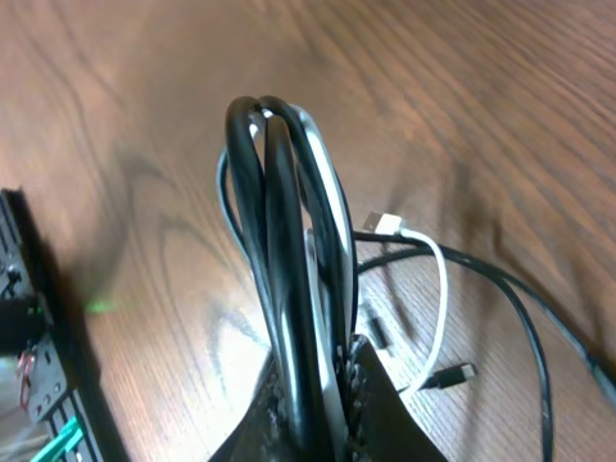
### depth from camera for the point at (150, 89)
I'd estimate 0.461 m.

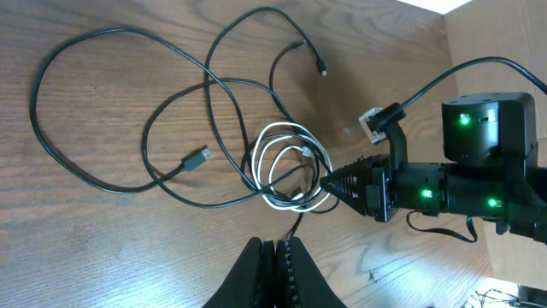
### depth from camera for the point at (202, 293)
I'd estimate 0.348 m.

